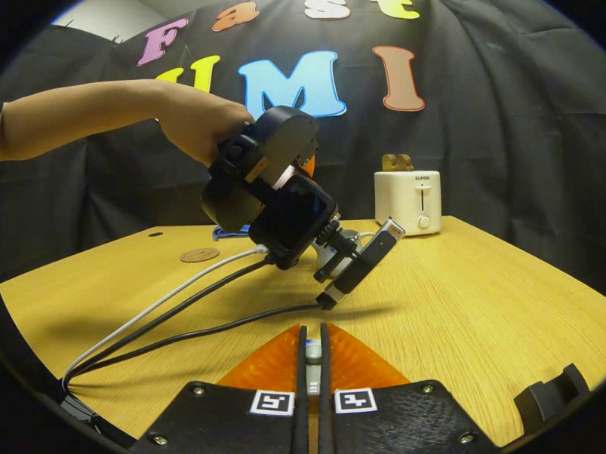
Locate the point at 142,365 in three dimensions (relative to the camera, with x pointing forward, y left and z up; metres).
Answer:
(0.159, 0.159, -0.155)

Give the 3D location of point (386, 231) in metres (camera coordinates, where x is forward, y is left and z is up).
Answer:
(0.216, -0.078, -0.005)

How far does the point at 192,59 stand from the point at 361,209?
944 mm

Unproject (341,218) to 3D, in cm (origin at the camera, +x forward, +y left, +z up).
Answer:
(74.6, -12.0, 3.1)

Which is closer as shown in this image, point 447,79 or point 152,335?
point 152,335

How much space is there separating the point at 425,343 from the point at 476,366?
0.196ft

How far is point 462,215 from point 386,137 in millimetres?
380

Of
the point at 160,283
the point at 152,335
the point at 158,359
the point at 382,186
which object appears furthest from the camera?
the point at 382,186

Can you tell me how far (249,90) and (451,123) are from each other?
69.5 cm

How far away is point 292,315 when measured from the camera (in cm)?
26.1

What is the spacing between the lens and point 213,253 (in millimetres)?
515

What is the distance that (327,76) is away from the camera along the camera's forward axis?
64.2 cm

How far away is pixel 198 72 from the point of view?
662 mm

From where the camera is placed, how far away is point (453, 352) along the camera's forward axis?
0.155 m

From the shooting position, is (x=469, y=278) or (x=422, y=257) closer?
(x=469, y=278)

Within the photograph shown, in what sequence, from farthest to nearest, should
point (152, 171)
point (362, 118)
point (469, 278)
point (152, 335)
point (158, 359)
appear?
point (152, 171) > point (362, 118) > point (469, 278) > point (152, 335) > point (158, 359)

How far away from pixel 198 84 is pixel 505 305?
1.041 m

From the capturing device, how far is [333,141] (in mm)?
690

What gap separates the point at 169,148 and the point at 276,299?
77.1cm

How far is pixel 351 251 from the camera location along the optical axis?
22.3 cm

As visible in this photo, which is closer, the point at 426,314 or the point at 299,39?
the point at 426,314

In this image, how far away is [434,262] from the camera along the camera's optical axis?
1.184 feet

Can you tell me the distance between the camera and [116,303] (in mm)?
281
